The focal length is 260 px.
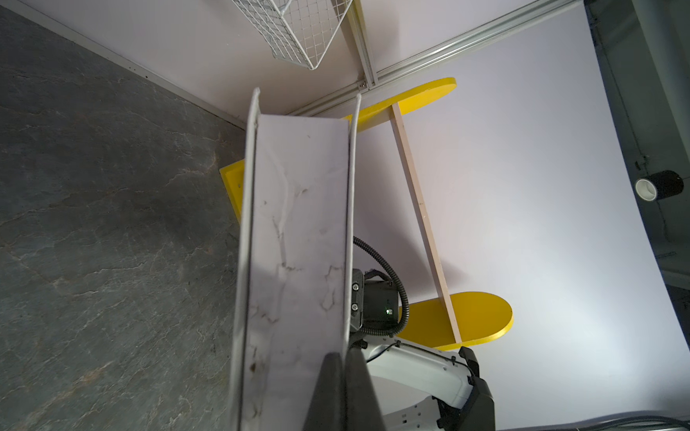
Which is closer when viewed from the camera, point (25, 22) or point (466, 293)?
point (25, 22)

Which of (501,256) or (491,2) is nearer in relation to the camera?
(491,2)

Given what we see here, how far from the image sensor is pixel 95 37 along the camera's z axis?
15.35 inches

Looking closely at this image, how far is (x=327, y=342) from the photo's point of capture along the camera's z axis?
0.291 feet

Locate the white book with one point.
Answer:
(299, 230)

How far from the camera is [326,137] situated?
9.7cm

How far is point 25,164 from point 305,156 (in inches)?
14.85

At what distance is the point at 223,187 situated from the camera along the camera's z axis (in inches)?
23.16

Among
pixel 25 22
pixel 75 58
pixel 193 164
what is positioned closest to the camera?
pixel 25 22

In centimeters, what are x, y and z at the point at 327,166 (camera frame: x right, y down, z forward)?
(-0.6, -1.6, 9.5)

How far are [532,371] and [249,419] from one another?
3.179 feet

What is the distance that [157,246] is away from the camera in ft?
1.292

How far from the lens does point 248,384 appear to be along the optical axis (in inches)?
3.40

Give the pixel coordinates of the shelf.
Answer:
(461, 315)

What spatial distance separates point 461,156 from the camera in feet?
2.504

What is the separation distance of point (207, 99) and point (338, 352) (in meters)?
0.689

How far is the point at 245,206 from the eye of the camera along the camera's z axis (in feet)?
0.301

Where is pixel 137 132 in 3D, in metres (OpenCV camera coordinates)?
(-0.336, -0.126, 0.418)

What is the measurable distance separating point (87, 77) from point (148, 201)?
177mm
